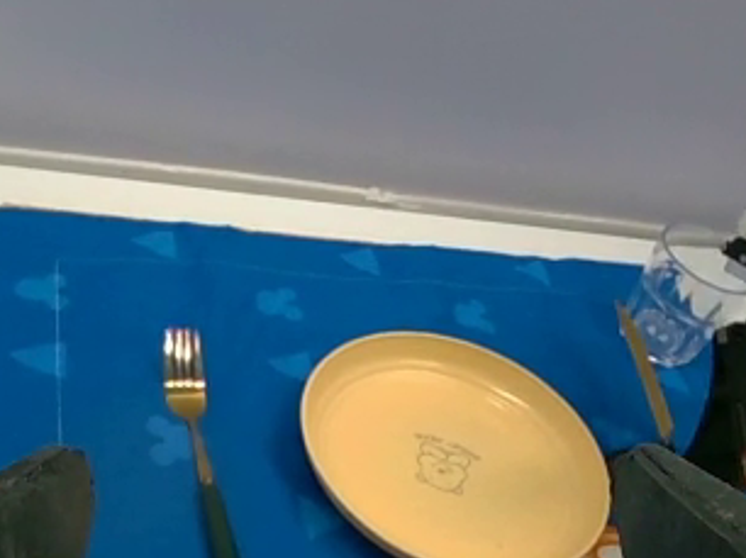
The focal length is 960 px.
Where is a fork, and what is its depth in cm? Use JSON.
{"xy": [184, 349], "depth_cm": 58.7}
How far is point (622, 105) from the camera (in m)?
0.815
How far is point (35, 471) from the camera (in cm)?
13.0
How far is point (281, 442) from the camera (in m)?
0.567
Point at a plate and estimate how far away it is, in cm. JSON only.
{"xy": [444, 447], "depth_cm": 60.2}
